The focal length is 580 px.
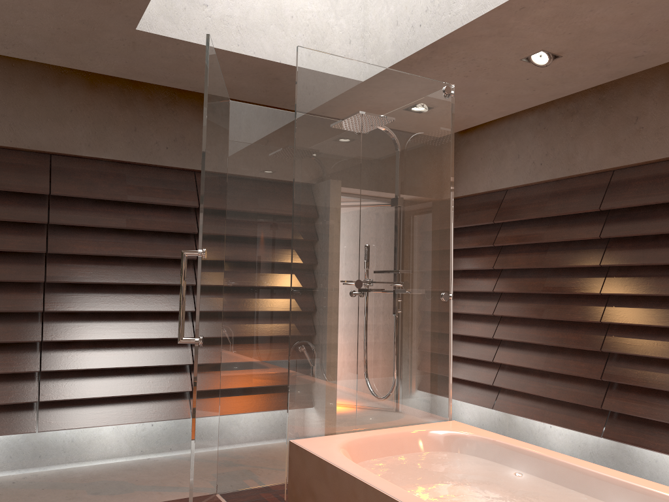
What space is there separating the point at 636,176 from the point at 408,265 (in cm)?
202

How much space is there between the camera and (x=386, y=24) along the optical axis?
11.8 ft

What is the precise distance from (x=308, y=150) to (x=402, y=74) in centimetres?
67

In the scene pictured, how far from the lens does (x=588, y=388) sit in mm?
3988

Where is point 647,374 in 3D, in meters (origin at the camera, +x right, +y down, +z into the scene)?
(1.95, 0.77, 3.62)

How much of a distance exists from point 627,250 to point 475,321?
1.52 meters

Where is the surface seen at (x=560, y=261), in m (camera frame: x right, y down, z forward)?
(1.64, 0.08, 4.19)

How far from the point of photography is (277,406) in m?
3.38

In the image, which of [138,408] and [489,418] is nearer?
[138,408]

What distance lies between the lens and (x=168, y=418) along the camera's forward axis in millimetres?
4058

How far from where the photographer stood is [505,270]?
4758 millimetres

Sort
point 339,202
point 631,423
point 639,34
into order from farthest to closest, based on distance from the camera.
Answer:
1. point 631,423
2. point 639,34
3. point 339,202

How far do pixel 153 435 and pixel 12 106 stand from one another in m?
2.42

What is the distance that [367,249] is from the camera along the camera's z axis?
268cm

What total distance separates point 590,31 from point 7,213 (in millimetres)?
3559

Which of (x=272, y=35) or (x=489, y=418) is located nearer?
(x=272, y=35)

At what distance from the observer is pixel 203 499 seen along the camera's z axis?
8.68ft

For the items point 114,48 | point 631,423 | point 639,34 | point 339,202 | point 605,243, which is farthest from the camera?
point 605,243

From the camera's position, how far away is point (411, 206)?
2.82 metres

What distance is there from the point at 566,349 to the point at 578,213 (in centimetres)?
99

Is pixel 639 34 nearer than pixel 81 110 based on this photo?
Yes

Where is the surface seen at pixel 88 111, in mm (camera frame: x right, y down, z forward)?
(-1681, -953, 3960)

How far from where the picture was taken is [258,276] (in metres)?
3.35
